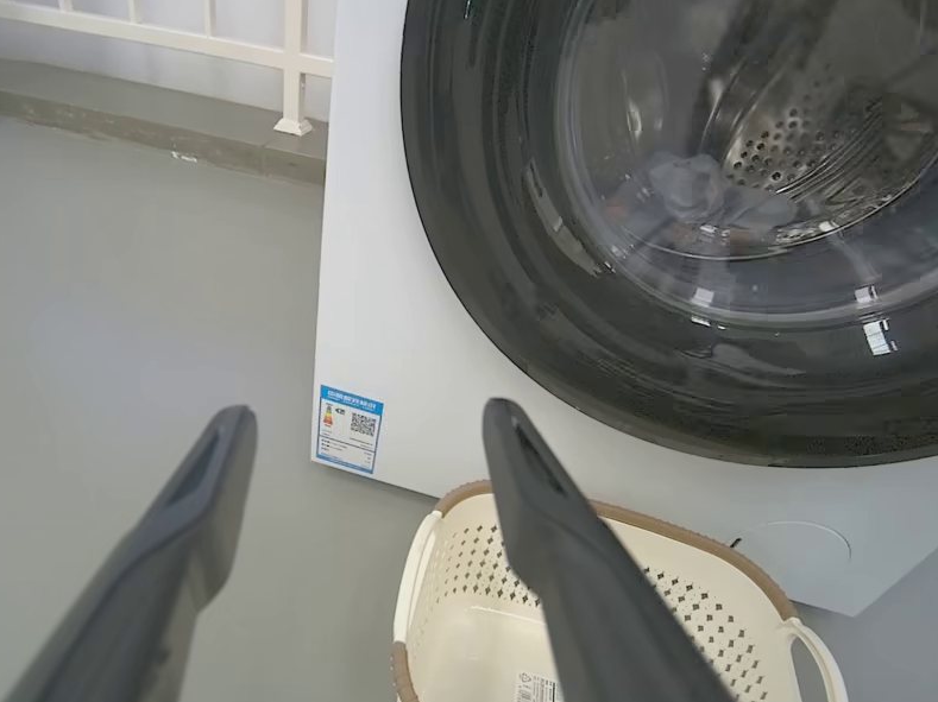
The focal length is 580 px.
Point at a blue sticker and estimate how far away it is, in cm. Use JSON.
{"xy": [347, 411], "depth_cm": 53.2}
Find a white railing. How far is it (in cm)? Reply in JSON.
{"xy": [300, 64], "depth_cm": 103.7}
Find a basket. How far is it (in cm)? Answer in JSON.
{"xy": [474, 666], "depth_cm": 46.1}
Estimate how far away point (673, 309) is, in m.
0.403
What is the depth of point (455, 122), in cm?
34.8
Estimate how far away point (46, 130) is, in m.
1.207
